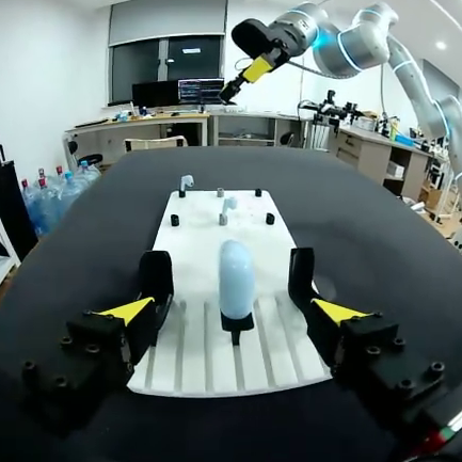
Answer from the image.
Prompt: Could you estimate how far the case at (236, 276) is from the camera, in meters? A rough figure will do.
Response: approximately 0.13 m

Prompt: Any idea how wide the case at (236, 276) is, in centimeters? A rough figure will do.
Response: approximately 2 cm

